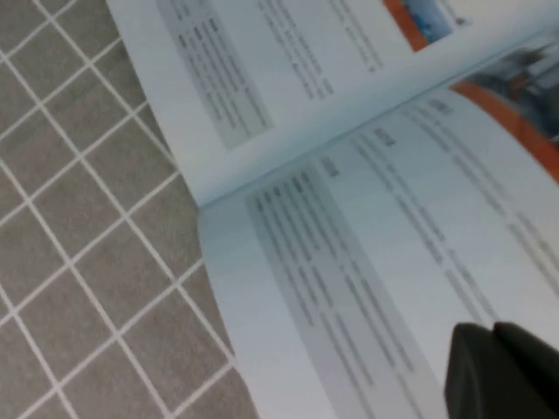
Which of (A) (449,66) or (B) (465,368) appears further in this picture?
(A) (449,66)

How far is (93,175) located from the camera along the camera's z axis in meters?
0.318

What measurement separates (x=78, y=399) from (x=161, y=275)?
7.6 centimetres

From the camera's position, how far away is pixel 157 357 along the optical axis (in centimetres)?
27.5

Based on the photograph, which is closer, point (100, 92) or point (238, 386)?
point (238, 386)

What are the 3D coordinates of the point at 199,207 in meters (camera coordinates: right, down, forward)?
(-0.044, -0.008, 0.297)

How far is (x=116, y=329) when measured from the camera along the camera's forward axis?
0.936 feet

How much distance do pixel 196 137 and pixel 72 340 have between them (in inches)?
5.19

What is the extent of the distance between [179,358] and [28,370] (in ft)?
0.284

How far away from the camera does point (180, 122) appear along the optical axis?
1.039 ft

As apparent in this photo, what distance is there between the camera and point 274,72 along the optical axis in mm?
313

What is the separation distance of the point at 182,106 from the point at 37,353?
162mm

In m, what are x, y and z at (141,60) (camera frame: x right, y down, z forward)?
(-0.085, -0.100, 0.332)

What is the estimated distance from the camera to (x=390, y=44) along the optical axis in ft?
0.993

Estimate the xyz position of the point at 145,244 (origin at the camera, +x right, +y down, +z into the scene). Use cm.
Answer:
(-7.4, 1.3, 29.7)

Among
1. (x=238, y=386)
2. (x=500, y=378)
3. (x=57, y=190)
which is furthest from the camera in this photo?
(x=57, y=190)

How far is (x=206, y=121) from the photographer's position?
1.024 feet

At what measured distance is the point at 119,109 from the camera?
0.328 metres

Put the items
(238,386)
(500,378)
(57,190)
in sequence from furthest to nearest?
(57,190)
(238,386)
(500,378)

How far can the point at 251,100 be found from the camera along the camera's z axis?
0.310 meters

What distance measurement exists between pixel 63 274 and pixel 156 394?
0.293 ft

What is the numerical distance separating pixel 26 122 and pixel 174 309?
6.38 inches
